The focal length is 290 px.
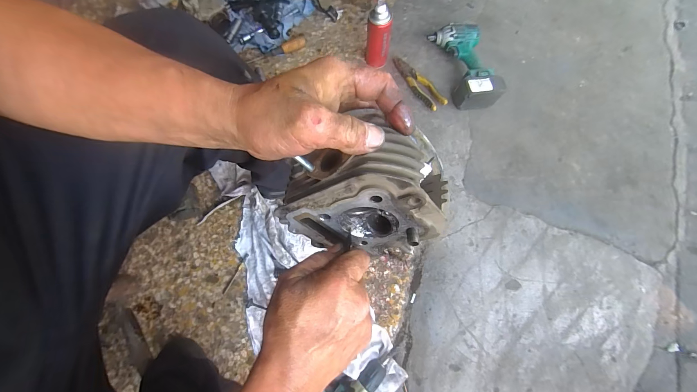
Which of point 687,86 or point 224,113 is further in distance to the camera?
point 687,86

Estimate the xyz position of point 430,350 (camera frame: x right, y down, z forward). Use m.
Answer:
(0.171, 0.321, 0.608)

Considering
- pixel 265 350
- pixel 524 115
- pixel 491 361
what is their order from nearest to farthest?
pixel 265 350, pixel 491 361, pixel 524 115

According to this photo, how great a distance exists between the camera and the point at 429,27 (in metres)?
0.852

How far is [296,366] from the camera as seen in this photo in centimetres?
21.3

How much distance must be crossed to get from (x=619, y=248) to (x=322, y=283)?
34.83 inches

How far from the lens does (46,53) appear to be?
196mm

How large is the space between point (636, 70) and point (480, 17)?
52.9cm

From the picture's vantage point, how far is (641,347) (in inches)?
27.89

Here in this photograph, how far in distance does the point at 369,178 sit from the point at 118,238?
0.927 ft

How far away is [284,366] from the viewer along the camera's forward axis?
21.2 cm

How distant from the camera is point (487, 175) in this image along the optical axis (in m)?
0.741

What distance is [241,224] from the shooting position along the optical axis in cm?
68.7

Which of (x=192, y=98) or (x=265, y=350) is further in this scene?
(x=265, y=350)

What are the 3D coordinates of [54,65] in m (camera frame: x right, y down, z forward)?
(-0.200, -0.089, 0.199)

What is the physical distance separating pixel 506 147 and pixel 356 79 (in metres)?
0.699

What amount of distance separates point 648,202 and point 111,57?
3.795 feet

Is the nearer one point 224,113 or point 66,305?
point 224,113

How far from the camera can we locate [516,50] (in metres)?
0.858

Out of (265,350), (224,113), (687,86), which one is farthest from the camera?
(687,86)

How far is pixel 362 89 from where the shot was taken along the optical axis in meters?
0.208

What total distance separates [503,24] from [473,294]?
777mm

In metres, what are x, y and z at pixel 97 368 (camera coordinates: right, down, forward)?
(-0.257, 0.176, 0.299)
